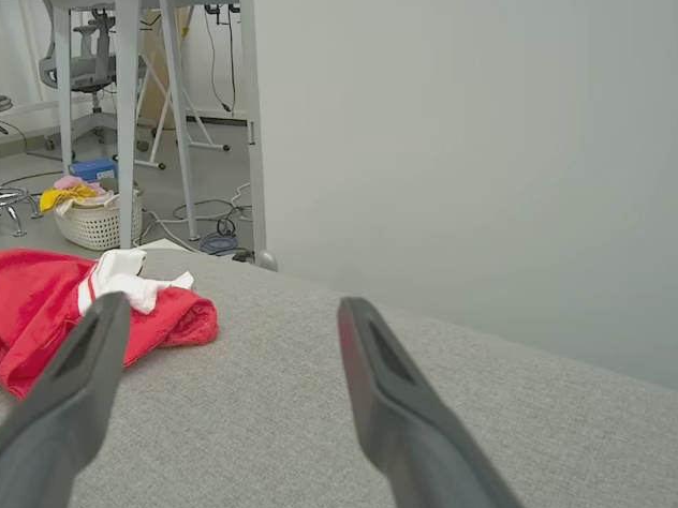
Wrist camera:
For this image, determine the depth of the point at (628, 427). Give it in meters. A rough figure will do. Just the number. 0.34
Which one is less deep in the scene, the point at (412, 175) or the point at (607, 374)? point at (607, 374)
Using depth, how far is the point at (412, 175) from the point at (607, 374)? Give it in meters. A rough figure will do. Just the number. 0.34
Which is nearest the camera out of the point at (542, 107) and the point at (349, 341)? point at (349, 341)
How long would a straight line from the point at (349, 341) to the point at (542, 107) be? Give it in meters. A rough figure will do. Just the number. 0.54
